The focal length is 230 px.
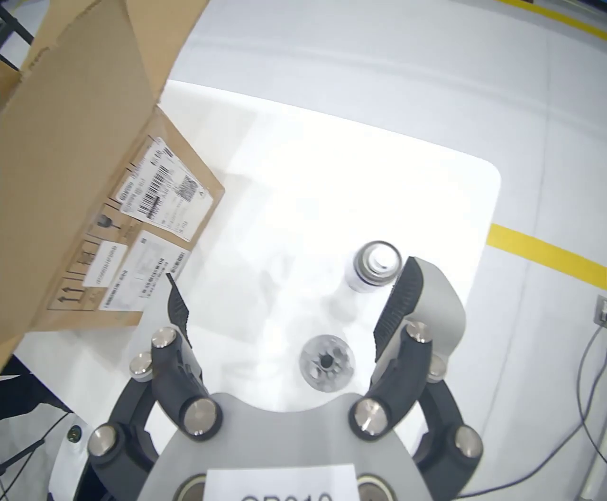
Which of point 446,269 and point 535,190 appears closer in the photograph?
point 446,269

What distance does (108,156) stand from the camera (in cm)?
18.0

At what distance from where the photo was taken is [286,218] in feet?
1.10

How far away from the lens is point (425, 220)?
30.8 cm

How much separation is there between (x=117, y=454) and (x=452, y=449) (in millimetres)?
95

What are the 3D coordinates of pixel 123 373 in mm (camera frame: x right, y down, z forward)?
(-246, 172, 321)

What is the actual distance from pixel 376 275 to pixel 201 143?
1.191 ft

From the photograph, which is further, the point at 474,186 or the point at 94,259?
the point at 474,186

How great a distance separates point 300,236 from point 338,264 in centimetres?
6.6

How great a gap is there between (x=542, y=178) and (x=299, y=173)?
1194mm

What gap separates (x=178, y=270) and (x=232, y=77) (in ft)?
4.50

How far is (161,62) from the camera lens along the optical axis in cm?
20.4

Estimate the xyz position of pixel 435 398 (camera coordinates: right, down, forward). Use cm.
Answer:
(4.7, 5.0, 7.6)

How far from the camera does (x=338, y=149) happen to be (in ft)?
1.14

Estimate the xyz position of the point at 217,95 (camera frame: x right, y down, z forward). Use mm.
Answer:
(-144, -290, 408)

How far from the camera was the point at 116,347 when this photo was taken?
0.33 meters

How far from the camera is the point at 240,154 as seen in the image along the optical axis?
0.37 metres

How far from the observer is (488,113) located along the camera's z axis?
990mm

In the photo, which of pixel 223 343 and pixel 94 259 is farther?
pixel 223 343

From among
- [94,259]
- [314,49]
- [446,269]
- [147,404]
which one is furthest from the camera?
[314,49]

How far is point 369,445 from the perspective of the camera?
54 millimetres

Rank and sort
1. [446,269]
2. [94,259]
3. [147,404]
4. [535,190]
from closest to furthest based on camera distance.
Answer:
[147,404], [94,259], [446,269], [535,190]

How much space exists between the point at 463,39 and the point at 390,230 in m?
1.65
